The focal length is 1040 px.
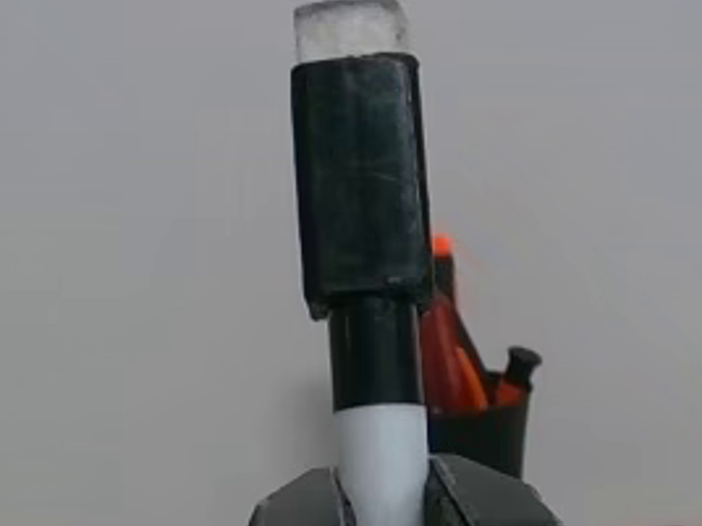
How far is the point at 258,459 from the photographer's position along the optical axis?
0.515 metres

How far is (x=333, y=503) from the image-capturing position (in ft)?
0.283

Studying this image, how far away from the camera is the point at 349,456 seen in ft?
0.322

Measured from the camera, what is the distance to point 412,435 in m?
0.099

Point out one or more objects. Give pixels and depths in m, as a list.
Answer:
- white marker (375, 482): 0.096 m
